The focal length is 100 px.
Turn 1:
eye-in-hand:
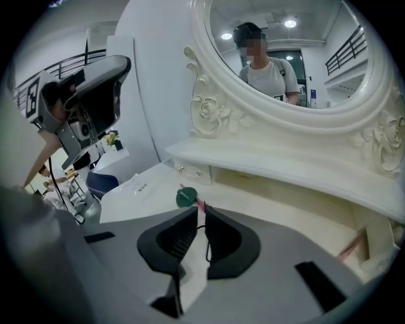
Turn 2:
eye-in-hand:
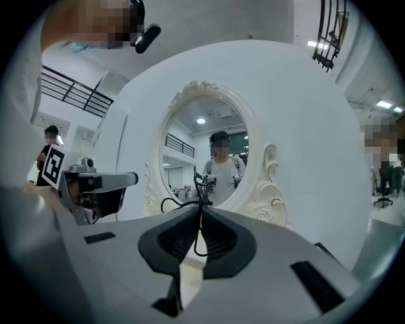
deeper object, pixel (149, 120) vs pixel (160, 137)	Pixel (149, 120).
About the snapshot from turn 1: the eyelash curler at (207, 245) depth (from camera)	12.7 cm.
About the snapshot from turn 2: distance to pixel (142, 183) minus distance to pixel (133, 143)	-14.4 cm.
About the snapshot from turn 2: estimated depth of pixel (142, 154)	62.1 cm.
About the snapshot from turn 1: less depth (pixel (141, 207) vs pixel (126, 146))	Pixel (141, 207).
